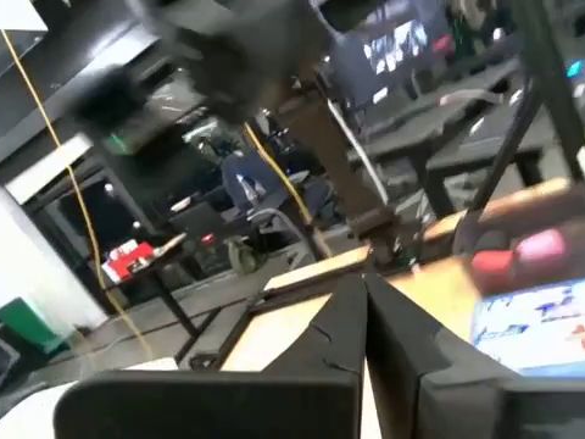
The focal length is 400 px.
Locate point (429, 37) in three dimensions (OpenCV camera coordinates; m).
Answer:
(0.494, -0.656, 1.385)

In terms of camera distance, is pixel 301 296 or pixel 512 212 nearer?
pixel 512 212

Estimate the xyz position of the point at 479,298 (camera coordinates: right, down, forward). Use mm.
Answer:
(281, 118, 570)

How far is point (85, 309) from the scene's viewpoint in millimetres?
3906

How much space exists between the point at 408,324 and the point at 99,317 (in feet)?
14.552

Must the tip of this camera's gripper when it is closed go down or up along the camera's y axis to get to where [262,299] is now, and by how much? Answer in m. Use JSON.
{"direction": "down", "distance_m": 0.173}

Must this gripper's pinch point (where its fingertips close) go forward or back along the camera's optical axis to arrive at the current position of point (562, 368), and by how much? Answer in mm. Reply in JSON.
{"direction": "forward", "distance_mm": 249}

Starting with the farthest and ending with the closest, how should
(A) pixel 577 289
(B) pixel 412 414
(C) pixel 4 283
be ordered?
(C) pixel 4 283 → (A) pixel 577 289 → (B) pixel 412 414

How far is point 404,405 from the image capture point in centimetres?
6.6

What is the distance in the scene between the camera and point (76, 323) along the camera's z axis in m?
3.879

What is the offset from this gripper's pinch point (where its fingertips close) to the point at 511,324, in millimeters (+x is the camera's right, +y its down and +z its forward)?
(233, 101, 324)

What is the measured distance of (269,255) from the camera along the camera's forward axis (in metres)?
3.305

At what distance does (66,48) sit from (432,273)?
330.4cm

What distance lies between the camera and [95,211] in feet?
11.140

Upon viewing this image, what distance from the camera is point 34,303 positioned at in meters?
3.701

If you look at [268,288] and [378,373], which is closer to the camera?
[378,373]

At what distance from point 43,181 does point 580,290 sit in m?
3.877

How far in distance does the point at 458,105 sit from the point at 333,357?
1.220m

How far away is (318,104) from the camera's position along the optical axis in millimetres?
591

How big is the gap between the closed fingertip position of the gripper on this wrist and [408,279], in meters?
0.646

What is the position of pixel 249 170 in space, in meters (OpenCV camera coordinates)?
(-0.290, -0.338, 2.743)

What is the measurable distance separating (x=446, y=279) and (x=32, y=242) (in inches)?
155.92

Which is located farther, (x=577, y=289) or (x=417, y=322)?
(x=577, y=289)

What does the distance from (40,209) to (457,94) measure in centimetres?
358.3

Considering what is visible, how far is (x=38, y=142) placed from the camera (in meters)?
3.353

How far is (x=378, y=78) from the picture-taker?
133.5 cm

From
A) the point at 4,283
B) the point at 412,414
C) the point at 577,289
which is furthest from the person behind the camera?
the point at 4,283
